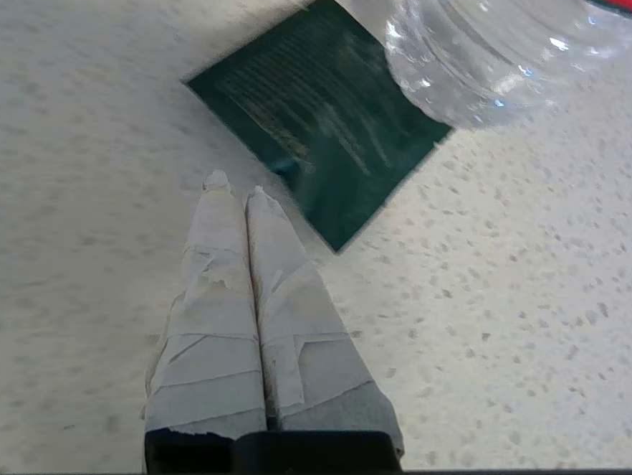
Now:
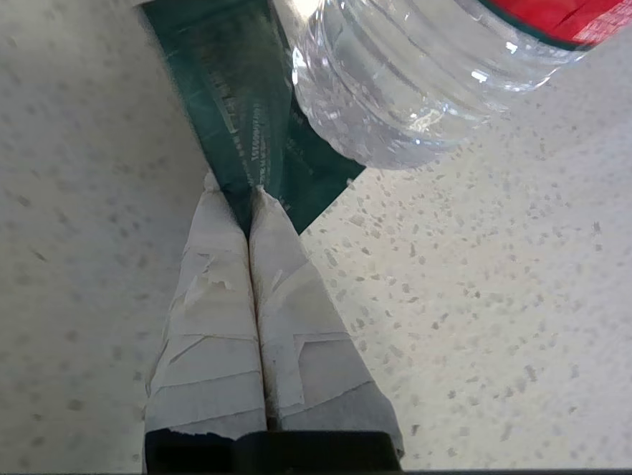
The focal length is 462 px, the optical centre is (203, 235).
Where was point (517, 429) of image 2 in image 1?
[583, 352]
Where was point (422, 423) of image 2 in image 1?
[492, 333]
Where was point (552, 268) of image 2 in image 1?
out of view
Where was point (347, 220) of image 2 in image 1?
[439, 164]
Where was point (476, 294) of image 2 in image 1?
[556, 237]
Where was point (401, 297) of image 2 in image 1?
[483, 231]
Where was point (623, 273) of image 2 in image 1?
out of view
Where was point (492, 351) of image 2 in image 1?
[566, 286]
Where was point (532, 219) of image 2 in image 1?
[624, 177]
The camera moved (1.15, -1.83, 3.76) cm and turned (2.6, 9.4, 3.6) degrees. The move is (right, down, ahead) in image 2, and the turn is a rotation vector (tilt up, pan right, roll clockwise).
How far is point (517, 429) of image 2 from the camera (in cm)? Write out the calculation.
Same point in image 1: (583, 352)
Lens distortion: small
Without the rotation = (583, 352) rotated by (-2.6, -9.4, -3.6) degrees = (480, 341)
Shift in y = 341 - 429 = -88 px
Pixels from centre = 341 - 235 = 106 px
Depth = (focal length * move down - pixels from centre * move ahead) / shift = (462 * (-1.83) - 106 * 3.76) / (-88) = (-845.46 - 398.56) / (-88) = -1244.02 / (-88) = 14.1 cm
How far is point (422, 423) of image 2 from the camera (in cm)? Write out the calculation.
Same point in image 1: (492, 333)
Lens distortion: small
Without the rotation = (492, 333) rotated by (-2.6, -9.4, -3.6) degrees = (403, 331)
Shift in y = 331 - 423 = -92 px
Pixels from centre = 331 - 235 = 96 px
Depth = (focal length * move down - pixels from centre * move ahead) / shift = (462 * (-1.83) - 96 * 3.76) / (-92) = (-845.46 - 360.96) / (-92) = -1206.42 / (-92) = 13.1 cm
